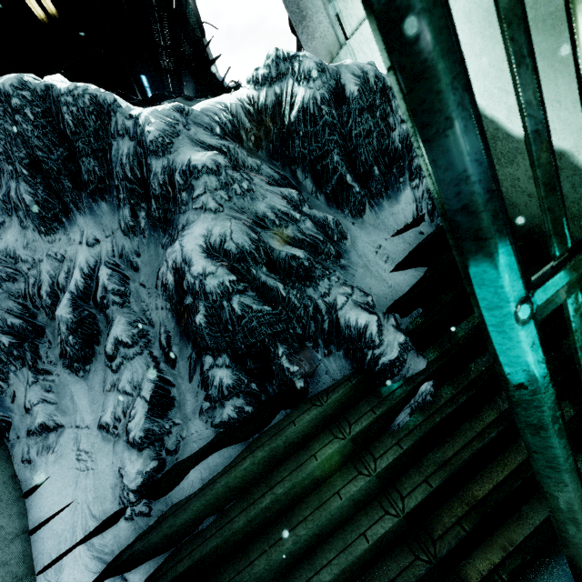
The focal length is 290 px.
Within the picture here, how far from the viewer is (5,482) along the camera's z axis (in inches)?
68.3

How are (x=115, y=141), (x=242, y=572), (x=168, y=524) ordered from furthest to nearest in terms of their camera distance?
1. (x=115, y=141)
2. (x=168, y=524)
3. (x=242, y=572)

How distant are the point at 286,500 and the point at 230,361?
2.68 ft

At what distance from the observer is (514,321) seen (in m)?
0.66

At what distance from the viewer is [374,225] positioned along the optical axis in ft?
6.99

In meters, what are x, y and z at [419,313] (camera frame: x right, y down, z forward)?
(0.87, 0.15, 1.96)

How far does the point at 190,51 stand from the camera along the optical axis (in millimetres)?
6258

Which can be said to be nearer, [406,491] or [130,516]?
[406,491]

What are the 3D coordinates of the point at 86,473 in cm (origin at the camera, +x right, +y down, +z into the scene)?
(-122, 109, 174)

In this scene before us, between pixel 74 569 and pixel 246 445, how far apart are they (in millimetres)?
1084

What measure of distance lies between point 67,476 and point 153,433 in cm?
61

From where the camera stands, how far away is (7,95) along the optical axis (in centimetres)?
164

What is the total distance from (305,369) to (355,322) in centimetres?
43

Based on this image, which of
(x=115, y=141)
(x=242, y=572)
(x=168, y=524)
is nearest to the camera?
(x=242, y=572)

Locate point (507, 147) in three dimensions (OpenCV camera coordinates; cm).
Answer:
(133, -88, 178)

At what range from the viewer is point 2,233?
195cm

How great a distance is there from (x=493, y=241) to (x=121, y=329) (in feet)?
6.22

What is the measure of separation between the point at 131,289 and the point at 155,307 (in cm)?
19

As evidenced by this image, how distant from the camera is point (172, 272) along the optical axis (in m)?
1.67

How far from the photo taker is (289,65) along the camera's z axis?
1.82 m

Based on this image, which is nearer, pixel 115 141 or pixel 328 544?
pixel 328 544

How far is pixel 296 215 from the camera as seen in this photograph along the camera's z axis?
1749 millimetres
